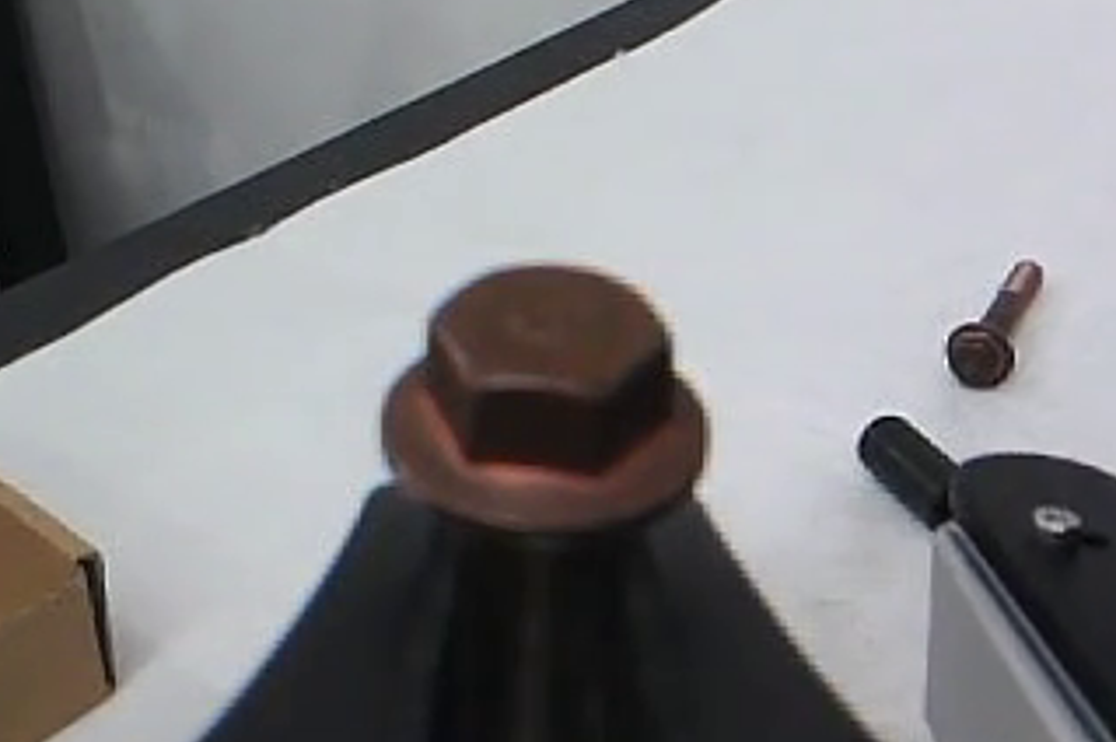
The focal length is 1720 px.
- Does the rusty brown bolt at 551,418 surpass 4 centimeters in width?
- no
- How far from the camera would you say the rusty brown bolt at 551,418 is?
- 9.4 centimeters
